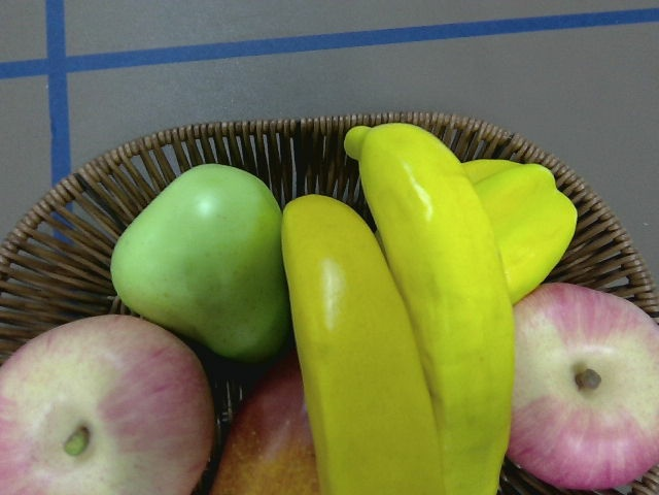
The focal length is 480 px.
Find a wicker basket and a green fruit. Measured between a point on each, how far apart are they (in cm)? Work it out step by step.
Wicker basket: at (56, 283), depth ≈ 21.7 cm
Green fruit: at (198, 267), depth ≈ 17.5 cm
Gap across the image ≈ 7.7 cm
Depth gap = 21.7 − 17.5 = 4.2 cm
Total distance = √(gap across the image² + depth gap²) = √(7.7² + 4.2²) = 8.8 cm
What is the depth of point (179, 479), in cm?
15.7
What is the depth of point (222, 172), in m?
0.19
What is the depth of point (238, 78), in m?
0.28
